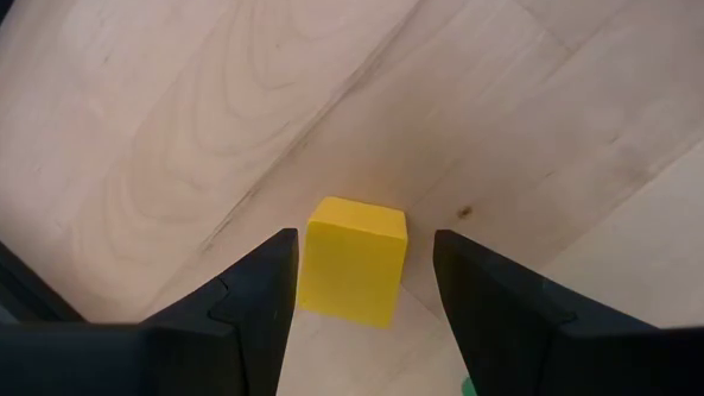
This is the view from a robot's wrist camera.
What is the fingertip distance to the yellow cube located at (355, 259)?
0.4 cm from the fingertips.
